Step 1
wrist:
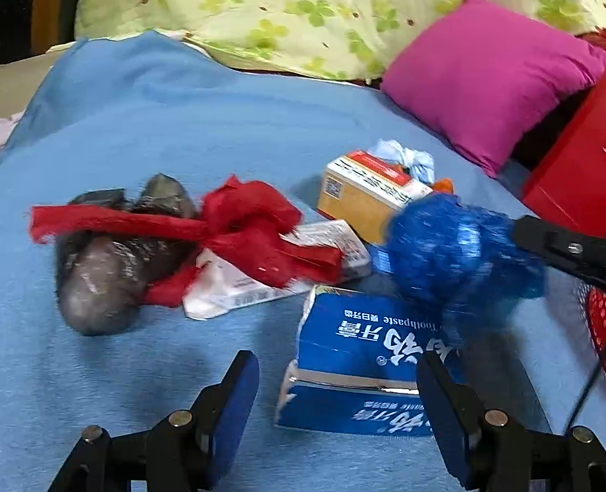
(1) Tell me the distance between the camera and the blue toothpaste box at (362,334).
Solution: 5.3 in
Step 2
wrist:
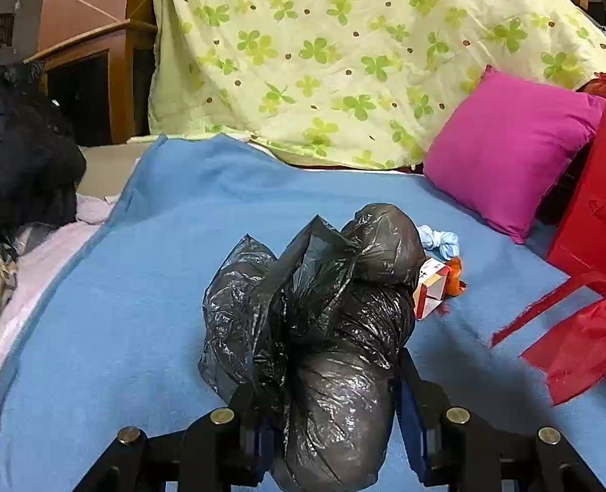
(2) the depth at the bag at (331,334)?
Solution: 3.8 in
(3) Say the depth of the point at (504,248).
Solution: 17.9 in
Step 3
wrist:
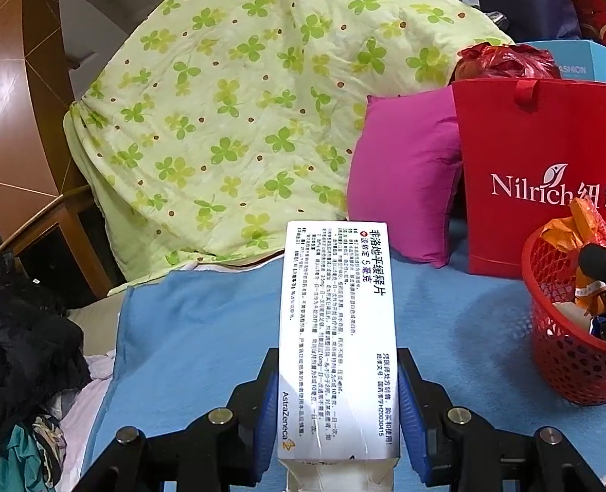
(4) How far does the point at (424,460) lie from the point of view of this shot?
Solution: 2.3 in
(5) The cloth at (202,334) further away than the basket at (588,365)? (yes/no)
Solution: Yes
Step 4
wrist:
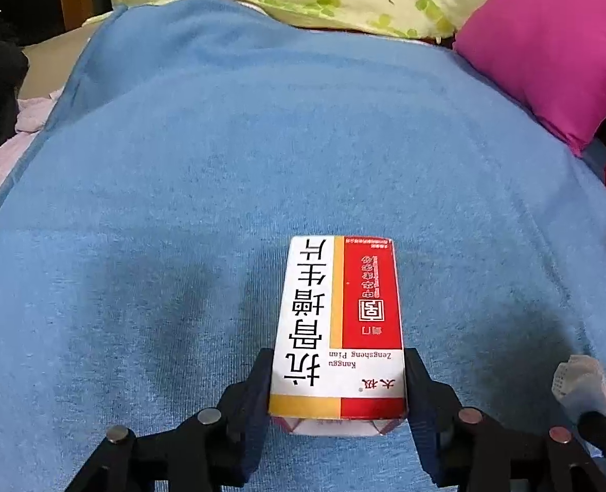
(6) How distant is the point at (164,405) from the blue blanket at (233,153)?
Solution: 7.5 in
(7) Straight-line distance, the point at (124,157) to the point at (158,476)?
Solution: 10.4 in
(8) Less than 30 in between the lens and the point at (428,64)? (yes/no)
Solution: Yes
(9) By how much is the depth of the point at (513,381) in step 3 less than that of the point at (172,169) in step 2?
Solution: 12.6 in
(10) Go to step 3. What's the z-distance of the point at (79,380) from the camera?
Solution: 23.8 in
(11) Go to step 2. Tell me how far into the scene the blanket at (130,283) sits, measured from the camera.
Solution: 14.1 in
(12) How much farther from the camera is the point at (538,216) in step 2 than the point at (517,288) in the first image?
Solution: 18.1 in
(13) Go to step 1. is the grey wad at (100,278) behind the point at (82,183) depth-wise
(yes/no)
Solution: No
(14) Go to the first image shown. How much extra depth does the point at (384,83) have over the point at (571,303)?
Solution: 14.1 in
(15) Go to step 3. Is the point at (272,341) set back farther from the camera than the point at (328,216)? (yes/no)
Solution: No
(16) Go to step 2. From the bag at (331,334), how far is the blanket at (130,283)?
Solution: 13.7 in
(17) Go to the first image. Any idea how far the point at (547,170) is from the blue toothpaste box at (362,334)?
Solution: 16.7 in
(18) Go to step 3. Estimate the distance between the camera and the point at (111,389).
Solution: 21.5 in
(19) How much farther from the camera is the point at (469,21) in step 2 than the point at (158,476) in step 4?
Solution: 21.6 in
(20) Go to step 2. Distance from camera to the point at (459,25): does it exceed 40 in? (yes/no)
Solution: No
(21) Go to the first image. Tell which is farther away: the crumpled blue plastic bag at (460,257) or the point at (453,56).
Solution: The point at (453,56)
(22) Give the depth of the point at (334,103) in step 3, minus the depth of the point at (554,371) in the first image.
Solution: 28.1 in
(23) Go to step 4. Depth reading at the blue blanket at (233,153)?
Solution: 9.7 in
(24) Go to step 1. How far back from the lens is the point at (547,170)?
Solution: 13.9 in
